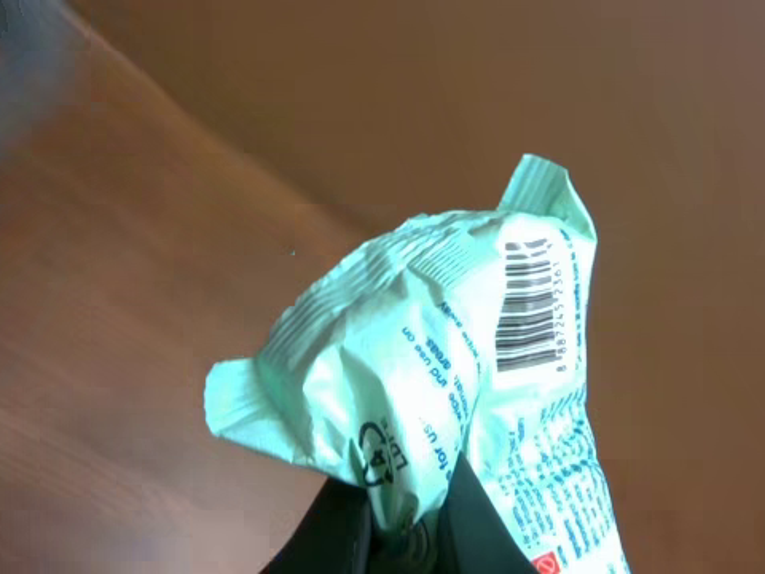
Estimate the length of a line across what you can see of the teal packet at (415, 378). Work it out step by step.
Physical span ≈ 7.2 cm
Opposite edges: (206, 398), (585, 363)
Span in the image = √((585 - 206)² + (398 - 363)²) = 381 px
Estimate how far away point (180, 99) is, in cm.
60.6
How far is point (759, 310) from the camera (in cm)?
61.9
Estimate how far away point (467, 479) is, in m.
0.078
